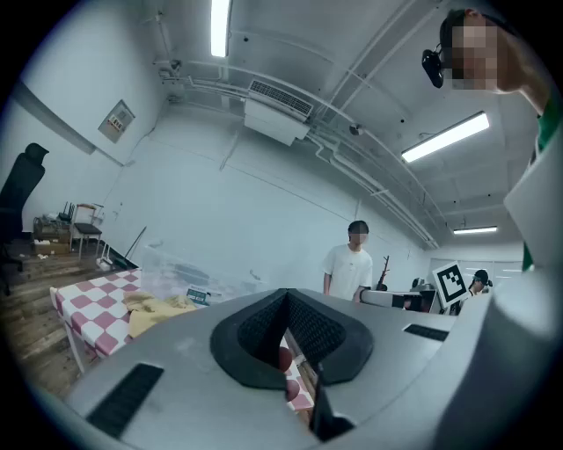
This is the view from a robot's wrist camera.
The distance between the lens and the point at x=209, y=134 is 184.2 cm.
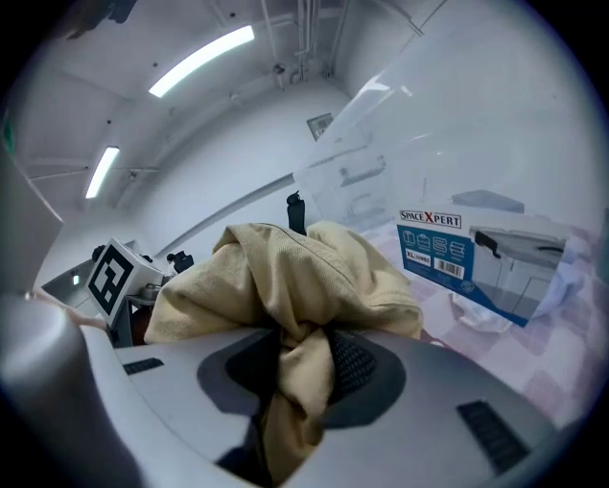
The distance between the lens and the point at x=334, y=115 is 200.3 cm.
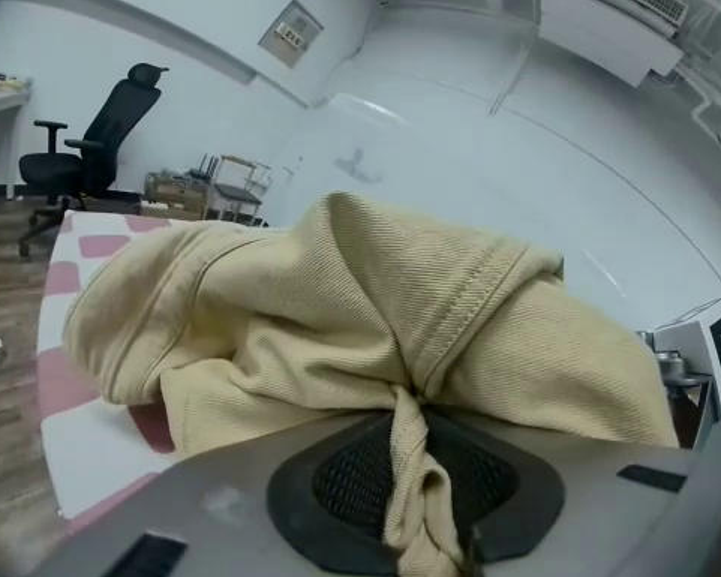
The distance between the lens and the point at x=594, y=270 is 103.3 cm.
